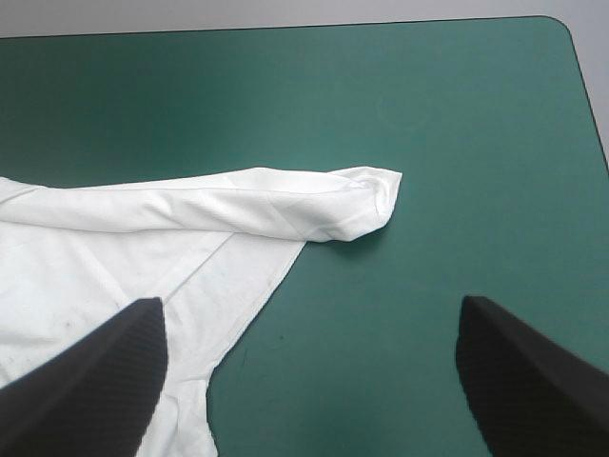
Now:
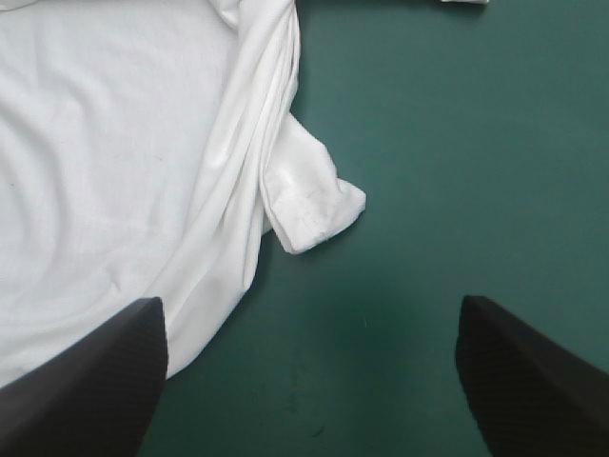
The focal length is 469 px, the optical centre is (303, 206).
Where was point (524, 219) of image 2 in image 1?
[452, 364]
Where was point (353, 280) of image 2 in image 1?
[331, 408]
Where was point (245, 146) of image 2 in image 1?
[255, 301]
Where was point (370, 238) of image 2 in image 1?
[344, 375]
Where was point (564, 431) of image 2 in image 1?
on the gripper
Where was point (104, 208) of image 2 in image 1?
hidden
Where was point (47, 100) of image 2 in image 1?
[111, 261]
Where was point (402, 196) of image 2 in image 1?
[367, 343]
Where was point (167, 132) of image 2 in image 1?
[199, 289]
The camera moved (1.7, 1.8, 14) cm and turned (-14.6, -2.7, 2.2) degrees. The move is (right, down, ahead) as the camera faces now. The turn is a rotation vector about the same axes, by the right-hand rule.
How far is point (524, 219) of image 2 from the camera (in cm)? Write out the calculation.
Same point in image 1: (452, 364)
Lens distortion: small
Corrected for the turn = (452, 364) rotated by (14.6, 2.7, -2.2) degrees = (472, 234)
Shift in x = 472 − 524 = -52 px
Pixels from centre = 472 − 303 = 169 px
Depth = (focal length × move right − pixels from centre × move ahead) / shift = (469 × 1.7 − 169 × 14) / (-52) = (797.3 − 2366) / (-52) = -1568.7 / (-52) = 30.2 cm
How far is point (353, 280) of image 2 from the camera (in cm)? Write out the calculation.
Same point in image 1: (331, 408)
Lens distortion: small
Corrected for the turn = (331, 408) rotated by (14.6, 2.7, -2.2) degrees = (356, 277)
Shift in x = 356 − 353 = 3 px, too small to triangulate
Depth ≈ 30.8 cm
